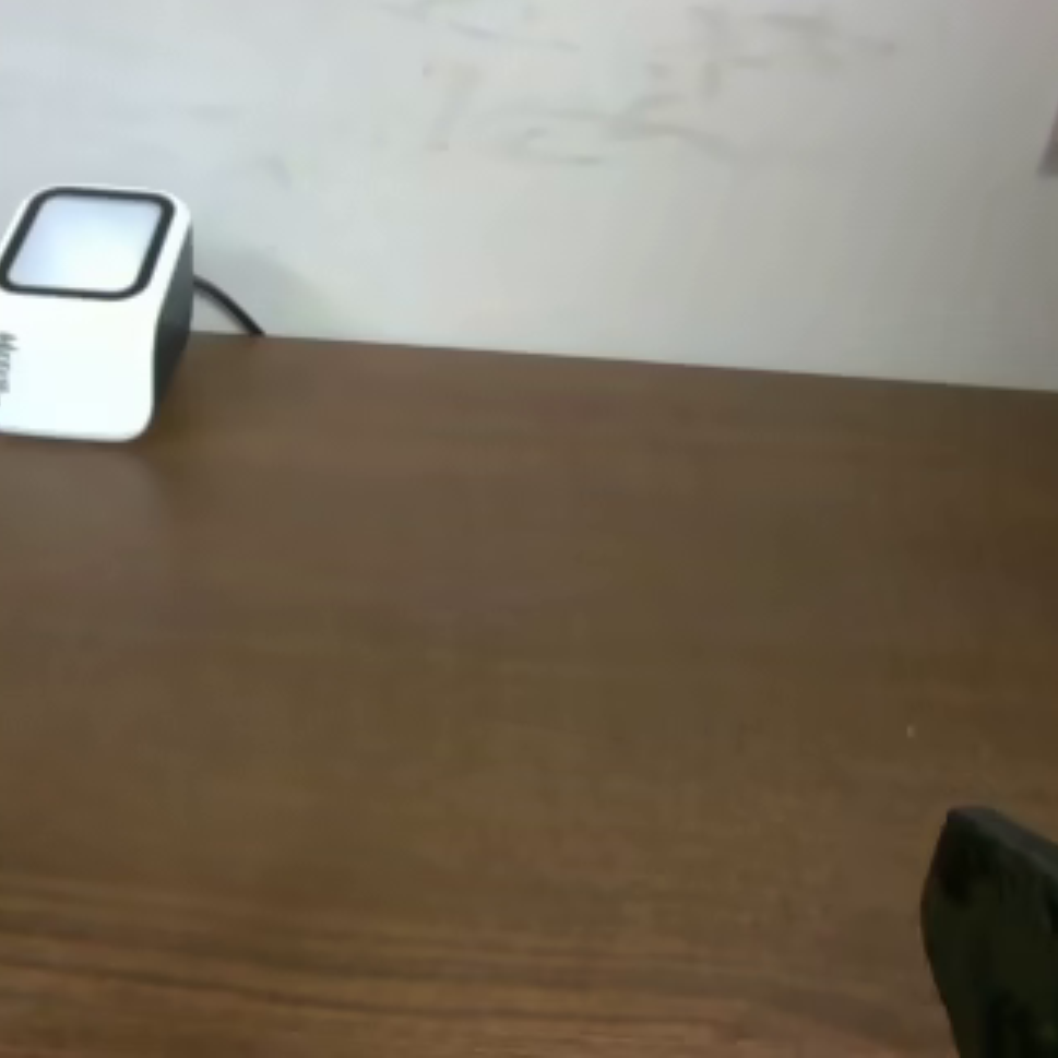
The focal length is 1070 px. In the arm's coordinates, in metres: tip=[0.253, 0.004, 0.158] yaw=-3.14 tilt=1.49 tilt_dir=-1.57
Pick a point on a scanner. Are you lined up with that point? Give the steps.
Scanner: pixel (76, 312)
Spot straight below the gripper: below the image
Offset right in the image ≈ -0.151 m
Offset up in the image ≈ 0.389 m
Image right, in the arm's axes = (cos(yaw), sin(yaw)) = (cos(-3.14), sin(-3.14)) = (-1.000, -0.002)
Image up, in the arm's axes = (-sin(yaw), cos(yaw)) = (0.002, -1.000)
Move = offset right * image right + offset up * image up = -0.151 * (-1.000, -0.002) + 0.389 * (0.002, -1.000) = (0.152, -0.389) m
Target = tip + move = (0.253, 0.004) + (0.152, -0.389) = (0.405, -0.385) m
Distance to move = sqrt(0.152^2 + (-0.389)^2) = 0.418 m
Lined up (within 0.02 m)? 0.418 >= 0.02, so no
